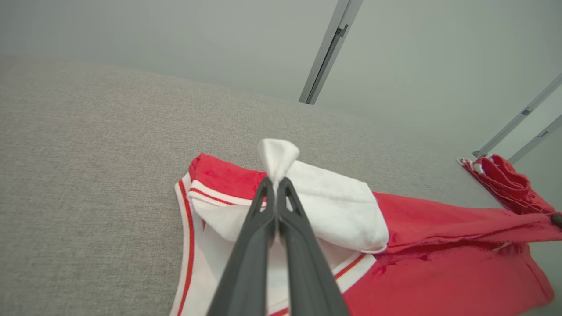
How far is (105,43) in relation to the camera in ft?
1.670

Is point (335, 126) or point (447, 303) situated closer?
point (447, 303)

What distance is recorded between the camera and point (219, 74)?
0.614 meters

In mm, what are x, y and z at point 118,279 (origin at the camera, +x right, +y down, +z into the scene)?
(-102, 81, 133)

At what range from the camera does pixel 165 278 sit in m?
0.141

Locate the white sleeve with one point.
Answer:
(325,206)

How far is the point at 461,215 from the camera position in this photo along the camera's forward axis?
0.806 feet

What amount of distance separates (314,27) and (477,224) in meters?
0.553

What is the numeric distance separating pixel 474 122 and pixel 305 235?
1.168 meters

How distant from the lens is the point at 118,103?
0.258 m

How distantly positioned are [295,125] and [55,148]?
0.904 ft

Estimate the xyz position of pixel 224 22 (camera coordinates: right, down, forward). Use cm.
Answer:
(-13.9, -32.0, 53.1)

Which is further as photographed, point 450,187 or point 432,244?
point 450,187

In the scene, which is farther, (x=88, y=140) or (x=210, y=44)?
(x=210, y=44)

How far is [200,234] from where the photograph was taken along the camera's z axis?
16.6cm

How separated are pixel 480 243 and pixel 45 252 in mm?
396

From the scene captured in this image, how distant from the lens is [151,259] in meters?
0.146

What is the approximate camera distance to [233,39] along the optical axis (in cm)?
56.0
